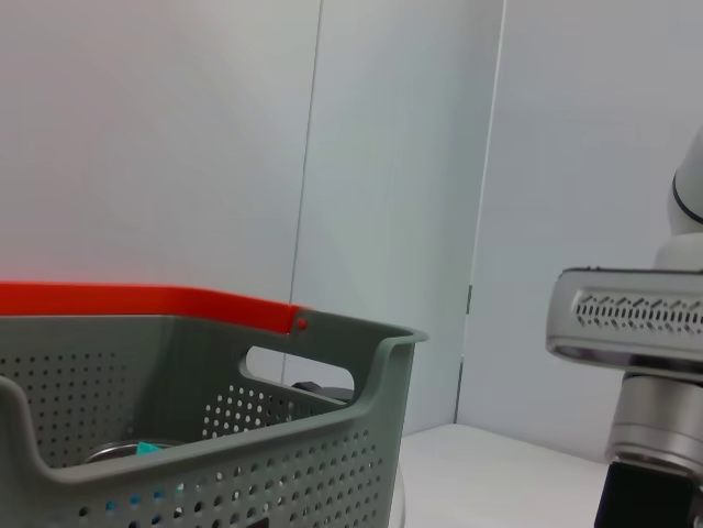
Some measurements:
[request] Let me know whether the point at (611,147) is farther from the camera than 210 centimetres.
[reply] No
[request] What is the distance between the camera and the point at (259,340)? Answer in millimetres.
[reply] 531 millimetres
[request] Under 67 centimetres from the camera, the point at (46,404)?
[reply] Yes
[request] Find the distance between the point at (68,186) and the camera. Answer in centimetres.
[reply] 49.0 centimetres
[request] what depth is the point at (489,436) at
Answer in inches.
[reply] 37.2 inches
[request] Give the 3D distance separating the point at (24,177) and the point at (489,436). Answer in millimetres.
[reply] 706 millimetres
